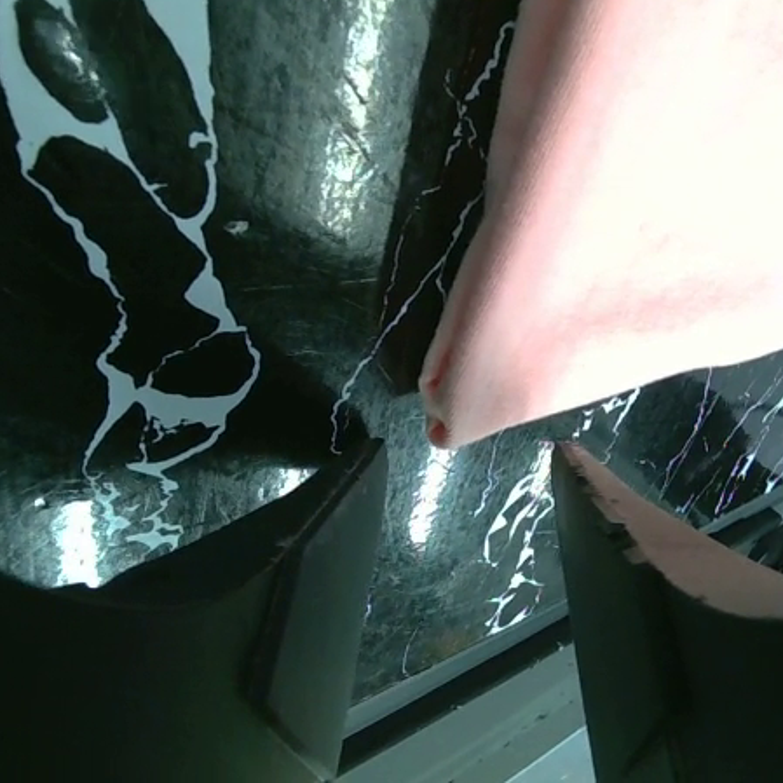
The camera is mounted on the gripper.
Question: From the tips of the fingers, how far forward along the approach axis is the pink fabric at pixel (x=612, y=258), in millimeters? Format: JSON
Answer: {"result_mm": 35}

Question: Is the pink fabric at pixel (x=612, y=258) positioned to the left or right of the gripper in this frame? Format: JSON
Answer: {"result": "right"}

